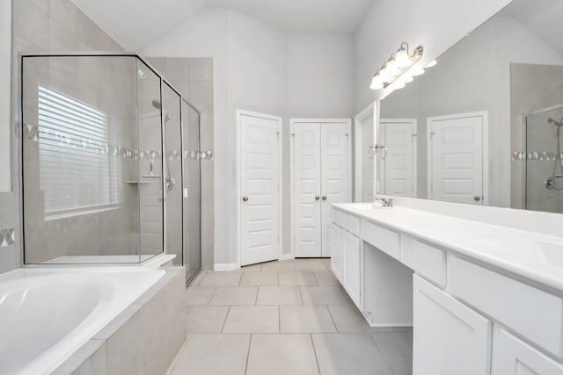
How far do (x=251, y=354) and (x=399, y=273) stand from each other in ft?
3.78

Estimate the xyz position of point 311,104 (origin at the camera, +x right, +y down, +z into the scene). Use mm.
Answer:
(439, -1208, 3768)

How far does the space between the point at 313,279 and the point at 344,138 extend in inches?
79.2

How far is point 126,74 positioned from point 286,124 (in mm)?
2219

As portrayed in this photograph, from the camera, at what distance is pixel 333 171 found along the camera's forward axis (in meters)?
3.75

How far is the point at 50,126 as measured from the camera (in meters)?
1.78

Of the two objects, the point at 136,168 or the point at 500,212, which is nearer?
the point at 500,212

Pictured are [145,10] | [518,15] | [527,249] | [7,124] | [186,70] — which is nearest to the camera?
[527,249]

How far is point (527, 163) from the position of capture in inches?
44.7

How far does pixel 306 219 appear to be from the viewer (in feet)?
12.3

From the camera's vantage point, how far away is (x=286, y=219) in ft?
12.3

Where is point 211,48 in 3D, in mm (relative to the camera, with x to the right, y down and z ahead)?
(-872, -1732, 3248)

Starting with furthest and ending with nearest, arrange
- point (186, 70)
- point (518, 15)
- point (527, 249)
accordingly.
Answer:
point (186, 70) > point (518, 15) > point (527, 249)

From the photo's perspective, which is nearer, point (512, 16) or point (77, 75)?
point (512, 16)

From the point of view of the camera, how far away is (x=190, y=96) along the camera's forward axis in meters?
3.25

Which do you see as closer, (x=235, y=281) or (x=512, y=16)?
(x=512, y=16)

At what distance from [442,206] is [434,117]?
62 cm

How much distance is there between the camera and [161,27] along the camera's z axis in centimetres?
310

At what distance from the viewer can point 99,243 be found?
195 cm

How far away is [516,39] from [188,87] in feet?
10.1

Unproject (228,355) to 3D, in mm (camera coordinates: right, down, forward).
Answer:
(-324, 1023, 1586)

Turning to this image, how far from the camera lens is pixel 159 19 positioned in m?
2.98

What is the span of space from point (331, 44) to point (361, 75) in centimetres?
79
